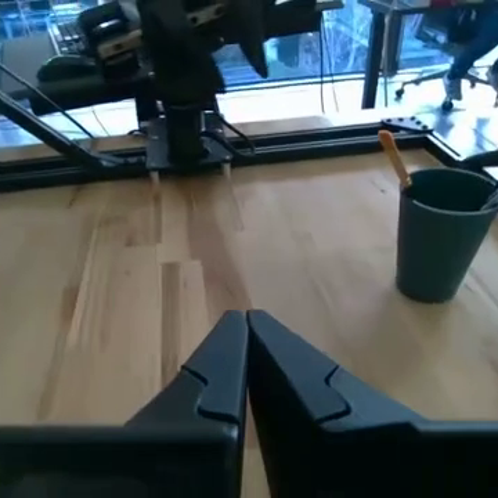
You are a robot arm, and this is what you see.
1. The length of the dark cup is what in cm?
about 12.2 cm
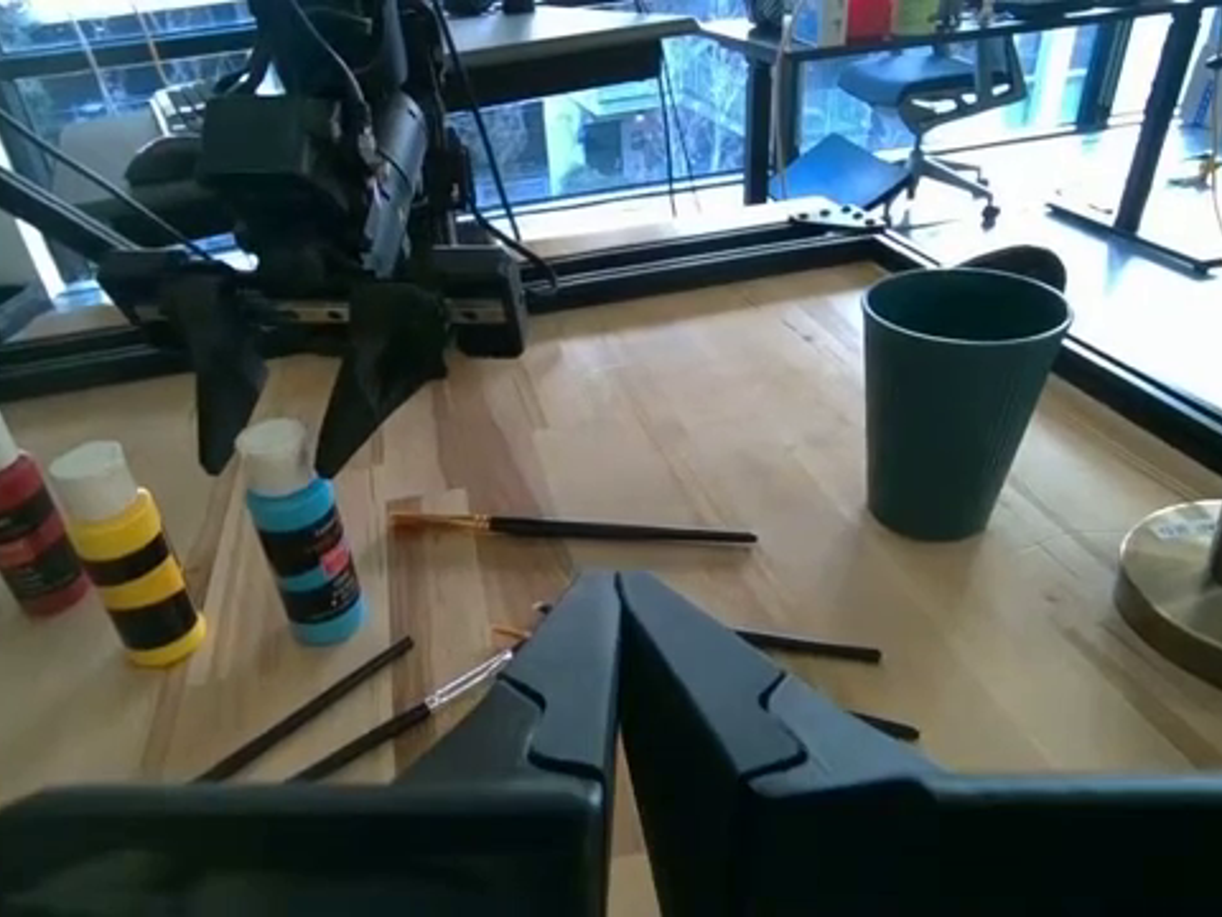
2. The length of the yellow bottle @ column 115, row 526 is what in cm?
about 10.2 cm
